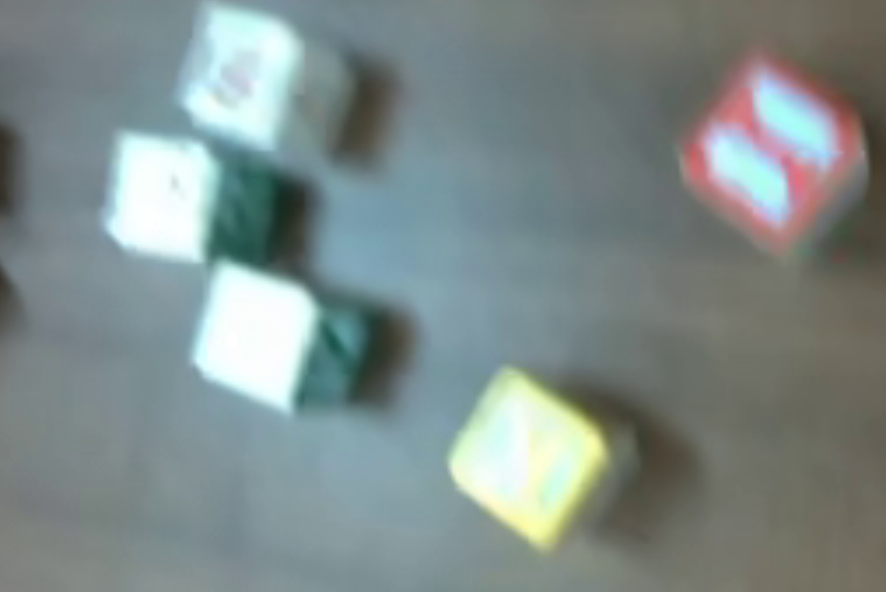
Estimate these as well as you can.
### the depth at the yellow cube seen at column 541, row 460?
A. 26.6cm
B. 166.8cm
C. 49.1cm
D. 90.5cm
A

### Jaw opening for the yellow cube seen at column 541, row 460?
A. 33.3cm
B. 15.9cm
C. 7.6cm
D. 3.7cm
D

